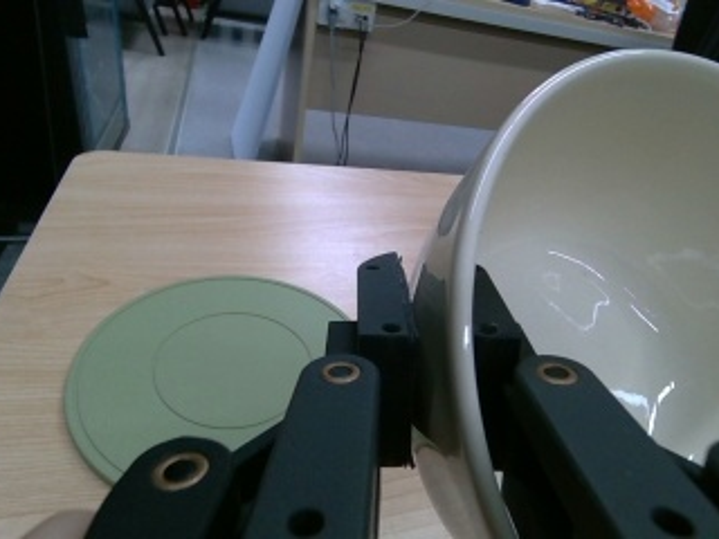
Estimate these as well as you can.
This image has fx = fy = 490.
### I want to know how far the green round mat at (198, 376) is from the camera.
It's 25.7 cm away.

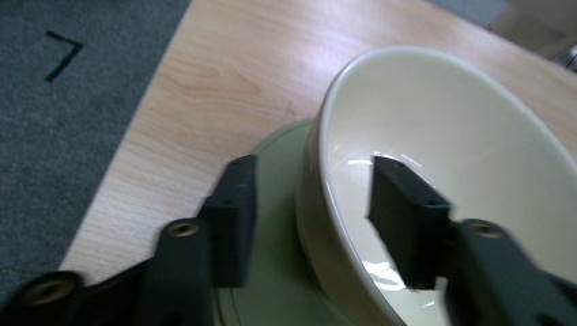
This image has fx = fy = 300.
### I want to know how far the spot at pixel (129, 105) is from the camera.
It's 81.4 cm away.

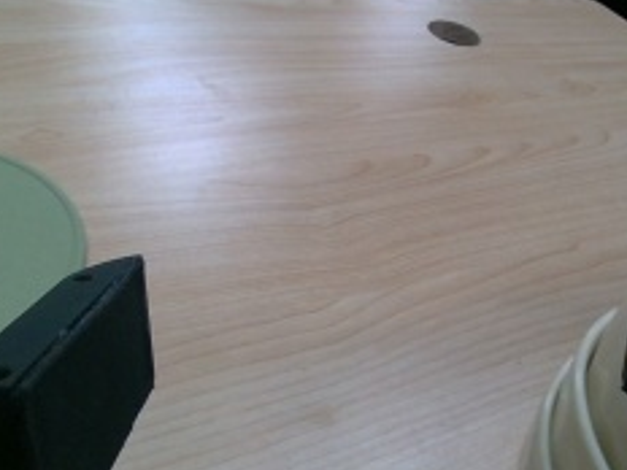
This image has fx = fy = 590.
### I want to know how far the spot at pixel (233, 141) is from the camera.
It's 35.0 cm away.

